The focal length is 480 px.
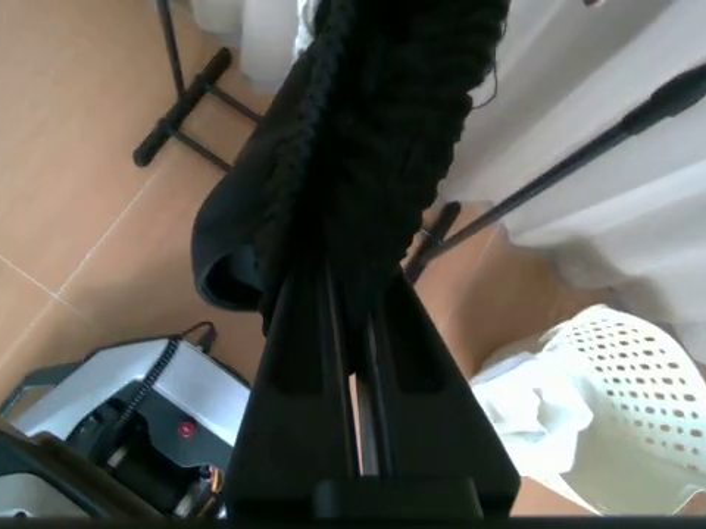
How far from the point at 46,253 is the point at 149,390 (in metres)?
0.503

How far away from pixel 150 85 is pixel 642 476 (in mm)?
1516

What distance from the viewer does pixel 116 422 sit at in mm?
870

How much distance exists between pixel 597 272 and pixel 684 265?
7.93 inches

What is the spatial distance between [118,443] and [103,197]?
0.619 m

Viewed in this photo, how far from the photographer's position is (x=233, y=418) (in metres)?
0.903

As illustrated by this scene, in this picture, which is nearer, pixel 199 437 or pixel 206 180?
pixel 199 437

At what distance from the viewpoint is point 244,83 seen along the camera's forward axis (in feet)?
4.320

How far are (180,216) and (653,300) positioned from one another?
1233 mm

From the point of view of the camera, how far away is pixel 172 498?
0.906 meters

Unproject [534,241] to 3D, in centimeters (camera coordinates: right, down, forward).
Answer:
(48.2, -6.1, 132.9)

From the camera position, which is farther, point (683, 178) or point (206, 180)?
point (206, 180)

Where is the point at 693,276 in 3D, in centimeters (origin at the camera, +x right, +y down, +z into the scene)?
(74.7, 2.8, 112.3)

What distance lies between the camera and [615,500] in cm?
104.3

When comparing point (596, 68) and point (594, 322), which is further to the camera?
point (594, 322)

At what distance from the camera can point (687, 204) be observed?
0.959m

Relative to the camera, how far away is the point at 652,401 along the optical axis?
1.127 meters

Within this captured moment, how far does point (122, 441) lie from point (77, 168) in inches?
27.91

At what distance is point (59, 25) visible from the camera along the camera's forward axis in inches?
49.18

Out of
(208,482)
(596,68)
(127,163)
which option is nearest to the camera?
(596,68)

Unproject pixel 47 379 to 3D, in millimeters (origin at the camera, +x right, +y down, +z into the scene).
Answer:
(-672, 256, 988)

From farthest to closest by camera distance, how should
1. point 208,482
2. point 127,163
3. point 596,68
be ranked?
point 127,163, point 208,482, point 596,68

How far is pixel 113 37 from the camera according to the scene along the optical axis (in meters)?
1.278
